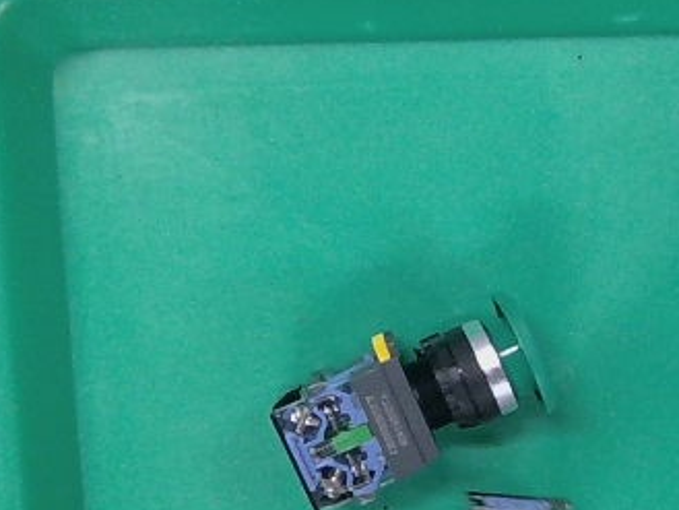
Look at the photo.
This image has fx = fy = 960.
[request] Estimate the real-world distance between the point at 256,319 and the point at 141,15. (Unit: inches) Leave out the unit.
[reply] 3.7
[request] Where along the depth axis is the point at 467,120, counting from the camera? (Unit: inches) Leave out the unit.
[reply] 11.6
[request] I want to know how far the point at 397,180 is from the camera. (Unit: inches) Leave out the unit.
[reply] 11.6
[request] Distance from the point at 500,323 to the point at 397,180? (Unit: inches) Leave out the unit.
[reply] 2.1
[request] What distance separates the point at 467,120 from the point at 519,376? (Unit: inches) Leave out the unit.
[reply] 3.1
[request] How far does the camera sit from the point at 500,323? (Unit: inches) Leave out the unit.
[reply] 11.4
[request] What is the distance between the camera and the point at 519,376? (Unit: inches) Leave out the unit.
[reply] 10.8
